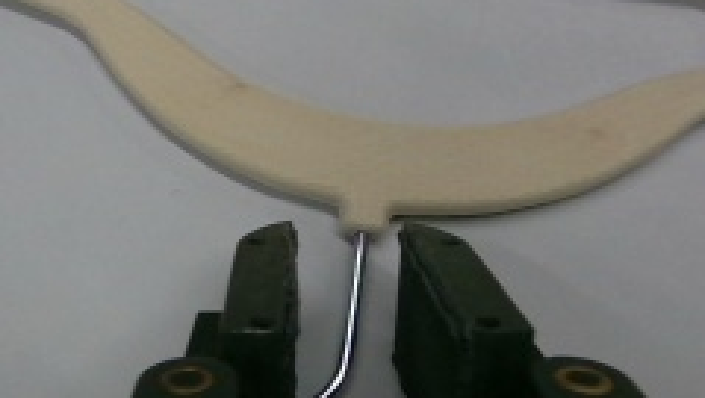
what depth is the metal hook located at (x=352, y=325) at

4.3 in.

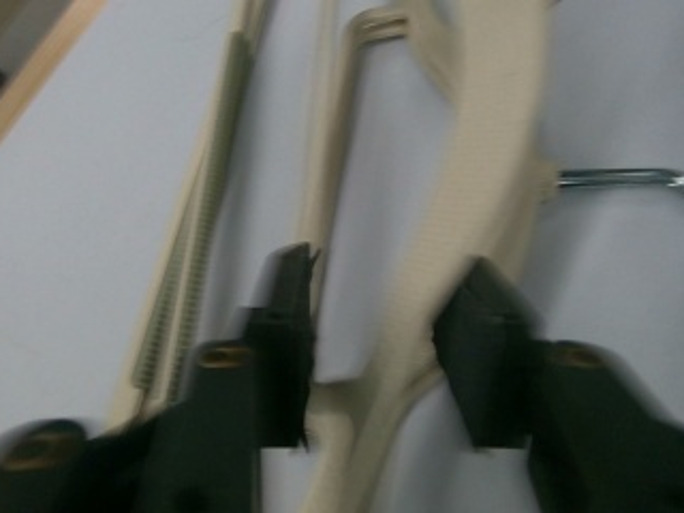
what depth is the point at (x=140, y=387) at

5.9 in.

